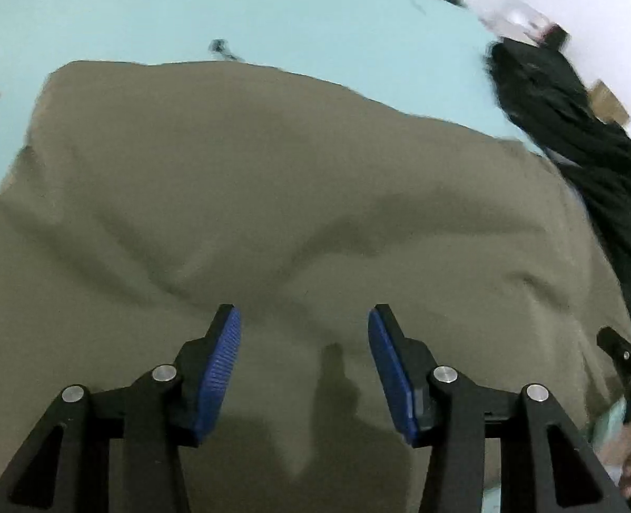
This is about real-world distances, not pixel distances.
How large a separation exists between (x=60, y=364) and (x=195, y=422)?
0.296 ft

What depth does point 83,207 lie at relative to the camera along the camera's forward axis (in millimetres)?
130

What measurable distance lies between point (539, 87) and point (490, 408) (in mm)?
643

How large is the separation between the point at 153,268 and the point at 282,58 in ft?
1.018

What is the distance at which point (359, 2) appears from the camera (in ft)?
1.744

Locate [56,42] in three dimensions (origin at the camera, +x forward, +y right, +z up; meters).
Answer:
(0.240, -0.326, 0.259)

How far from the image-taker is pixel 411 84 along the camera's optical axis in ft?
1.299

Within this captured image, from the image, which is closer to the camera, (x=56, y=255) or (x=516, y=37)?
(x=56, y=255)

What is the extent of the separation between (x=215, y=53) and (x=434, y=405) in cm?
37.4

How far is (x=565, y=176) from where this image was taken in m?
0.423

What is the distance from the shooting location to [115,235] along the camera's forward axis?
0.431ft

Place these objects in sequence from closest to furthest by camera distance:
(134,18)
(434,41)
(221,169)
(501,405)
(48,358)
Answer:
1. (501,405)
2. (48,358)
3. (221,169)
4. (134,18)
5. (434,41)

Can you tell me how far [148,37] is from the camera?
0.285 meters

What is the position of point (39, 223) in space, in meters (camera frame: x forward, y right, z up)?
(0.120, -0.139, 0.013)

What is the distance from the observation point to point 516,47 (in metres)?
0.507

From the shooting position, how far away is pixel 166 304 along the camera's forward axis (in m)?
0.130

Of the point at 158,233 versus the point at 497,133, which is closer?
the point at 158,233

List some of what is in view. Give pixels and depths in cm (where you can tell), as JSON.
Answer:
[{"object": "large olive-brown garment", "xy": [255, 225]}, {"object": "teal bed sheet", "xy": [202, 3], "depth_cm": 35.5}]
